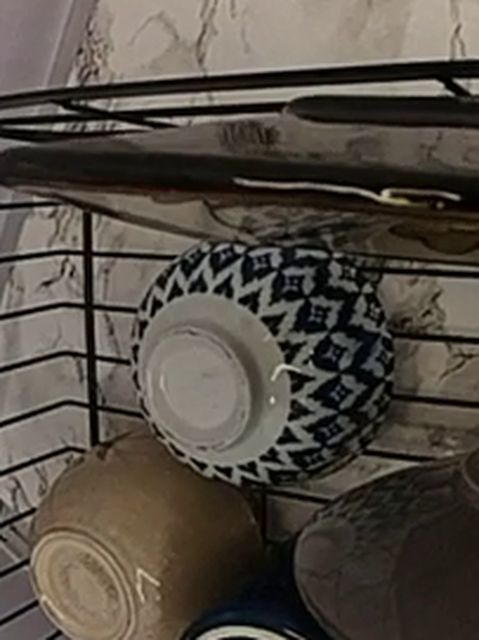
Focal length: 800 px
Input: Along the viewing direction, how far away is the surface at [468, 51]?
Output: approximately 0.302 metres
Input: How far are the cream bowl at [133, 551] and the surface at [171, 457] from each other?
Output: approximately 0.049 metres
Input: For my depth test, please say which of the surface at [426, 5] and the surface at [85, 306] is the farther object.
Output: the surface at [85, 306]
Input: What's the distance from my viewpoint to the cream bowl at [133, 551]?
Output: approximately 0.323 metres
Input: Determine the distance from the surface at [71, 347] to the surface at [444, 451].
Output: approximately 0.211 metres
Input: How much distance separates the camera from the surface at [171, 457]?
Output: approximately 0.354 metres
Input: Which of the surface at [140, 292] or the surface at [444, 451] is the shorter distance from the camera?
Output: the surface at [444, 451]
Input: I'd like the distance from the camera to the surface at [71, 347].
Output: approximately 0.438 metres
